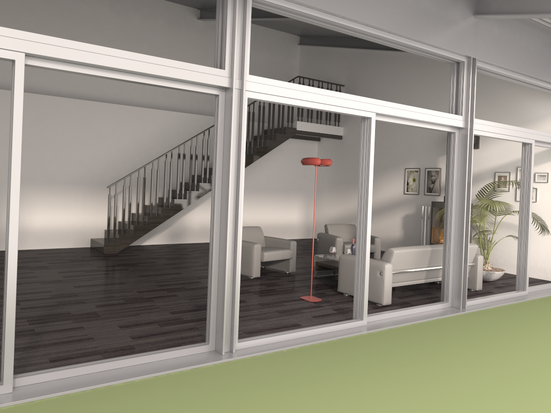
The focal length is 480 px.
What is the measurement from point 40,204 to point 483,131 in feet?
26.1

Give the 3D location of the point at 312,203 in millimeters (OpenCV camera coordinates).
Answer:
(1016, 427, 13149)

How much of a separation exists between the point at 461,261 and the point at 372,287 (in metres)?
1.12

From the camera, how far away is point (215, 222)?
3981mm

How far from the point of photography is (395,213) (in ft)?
35.6

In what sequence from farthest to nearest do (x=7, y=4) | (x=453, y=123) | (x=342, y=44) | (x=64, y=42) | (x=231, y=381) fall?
1. (x=342, y=44)
2. (x=7, y=4)
3. (x=453, y=123)
4. (x=231, y=381)
5. (x=64, y=42)

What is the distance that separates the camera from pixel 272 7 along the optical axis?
169 inches

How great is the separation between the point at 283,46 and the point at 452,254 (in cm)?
942

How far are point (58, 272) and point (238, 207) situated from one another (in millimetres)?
4392

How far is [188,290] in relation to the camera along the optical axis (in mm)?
6295

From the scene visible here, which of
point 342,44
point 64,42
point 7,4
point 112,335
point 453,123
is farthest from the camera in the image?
point 342,44

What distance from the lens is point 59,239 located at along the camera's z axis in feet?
31.1

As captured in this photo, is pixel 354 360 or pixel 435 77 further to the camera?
pixel 435 77

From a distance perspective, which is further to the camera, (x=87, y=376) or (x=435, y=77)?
(x=435, y=77)

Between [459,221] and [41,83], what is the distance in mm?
8808

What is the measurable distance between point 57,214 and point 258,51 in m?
6.87

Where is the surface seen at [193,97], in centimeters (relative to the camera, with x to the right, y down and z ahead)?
(-209, -231, 1212)

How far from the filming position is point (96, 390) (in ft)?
10.6

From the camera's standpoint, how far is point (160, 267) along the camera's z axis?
784cm

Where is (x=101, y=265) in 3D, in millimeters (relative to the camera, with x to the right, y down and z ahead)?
(-2847, 1270, 7824)

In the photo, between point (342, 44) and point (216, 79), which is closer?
point (216, 79)

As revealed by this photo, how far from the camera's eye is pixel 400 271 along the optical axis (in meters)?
5.99

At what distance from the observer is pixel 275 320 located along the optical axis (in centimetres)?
504
